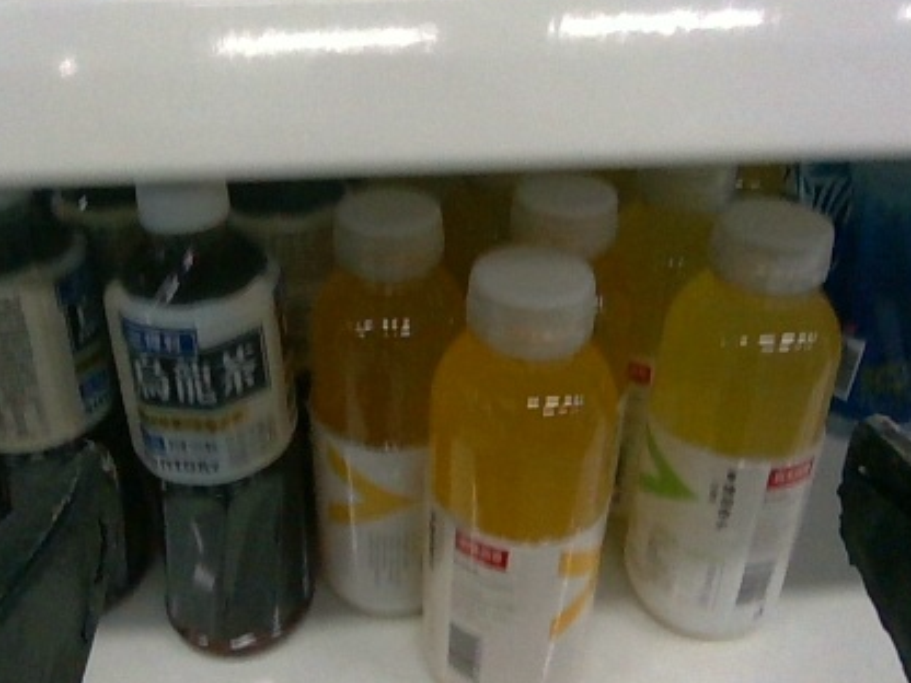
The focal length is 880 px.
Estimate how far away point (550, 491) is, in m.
0.289
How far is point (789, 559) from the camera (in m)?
0.369
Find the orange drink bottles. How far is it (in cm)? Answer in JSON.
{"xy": [526, 469], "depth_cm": 28.5}
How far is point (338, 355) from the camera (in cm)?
32.5
